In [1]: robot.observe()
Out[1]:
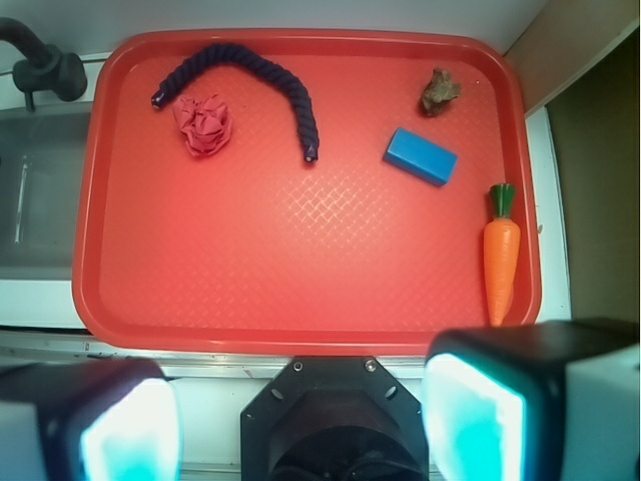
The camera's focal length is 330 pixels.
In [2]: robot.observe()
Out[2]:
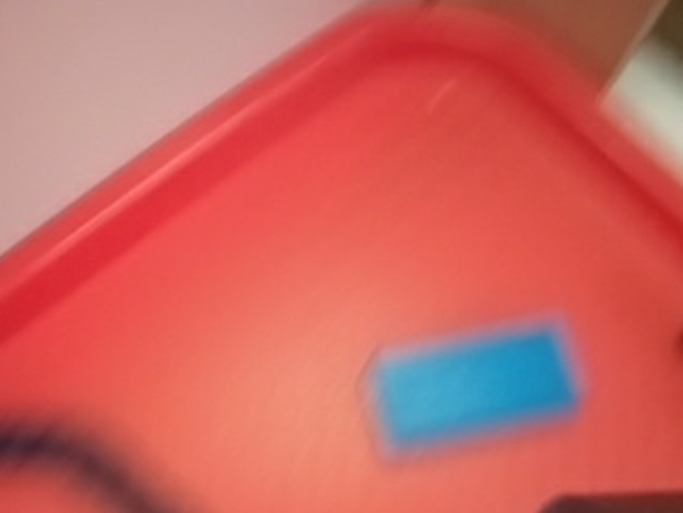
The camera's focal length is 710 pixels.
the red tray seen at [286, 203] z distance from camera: 26.6 centimeters
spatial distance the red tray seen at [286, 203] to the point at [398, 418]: 9.0 centimeters
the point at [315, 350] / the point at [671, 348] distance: 12.2 centimeters
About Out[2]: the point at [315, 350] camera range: 24.6 centimeters
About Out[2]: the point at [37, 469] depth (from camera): 23.3 centimeters
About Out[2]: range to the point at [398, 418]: 23.3 centimeters
